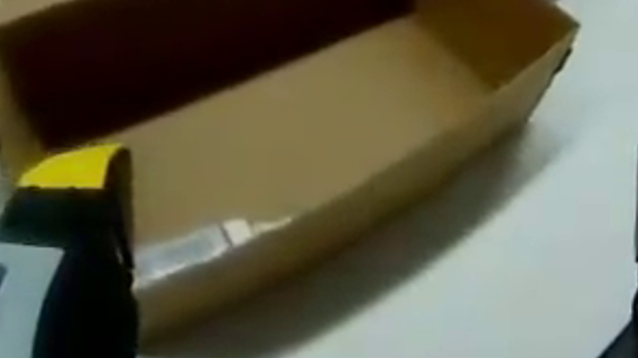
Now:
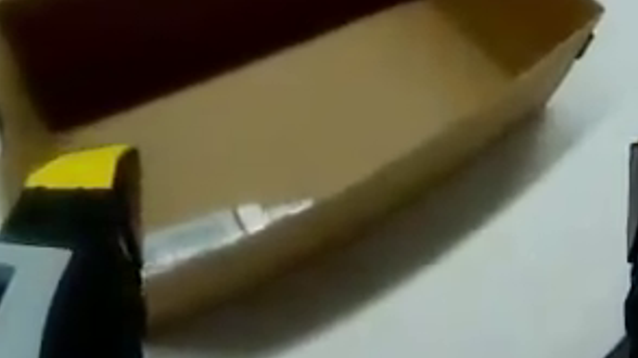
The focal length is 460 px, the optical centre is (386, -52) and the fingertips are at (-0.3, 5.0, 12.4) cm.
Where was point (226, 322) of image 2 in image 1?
[216, 333]
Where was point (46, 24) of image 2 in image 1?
[41, 49]
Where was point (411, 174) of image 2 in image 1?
[398, 185]
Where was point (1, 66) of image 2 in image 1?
out of view
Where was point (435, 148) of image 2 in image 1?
[420, 159]
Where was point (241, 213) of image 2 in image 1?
[228, 228]
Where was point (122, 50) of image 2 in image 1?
[115, 73]
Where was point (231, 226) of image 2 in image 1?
[218, 240]
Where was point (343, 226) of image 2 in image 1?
[328, 239]
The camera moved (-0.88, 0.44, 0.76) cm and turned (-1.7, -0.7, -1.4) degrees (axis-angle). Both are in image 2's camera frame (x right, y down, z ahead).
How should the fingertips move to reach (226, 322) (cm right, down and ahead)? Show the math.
Same point in image 1: (216, 333)
Lens distortion: too large to triangulate
Estimated depth ≈ 14.9 cm
Right of the camera ≈ -7.4 cm
Down from the camera ≈ 17.1 cm
Offset = (right, down, depth) − fingertips = (-7.4, 17.1, 14.9) − (-0.3, 5.0, 12.4) = (-7.1, 12.1, 2.5) cm
Between the fingers? no
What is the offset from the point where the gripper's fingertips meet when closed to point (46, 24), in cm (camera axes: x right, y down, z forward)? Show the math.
Same point in image 1: (41, 49)
Lens distortion: too large to triangulate
Estimated depth ≈ 18.9 cm
Right of the camera ≈ -17.7 cm
Down from the camera ≈ 4.0 cm
Offset = (right, down, depth) − fingertips = (-17.7, 4.0, 18.9) − (-0.3, 5.0, 12.4) = (-17.4, -1.0, 6.5) cm
Between the fingers? no
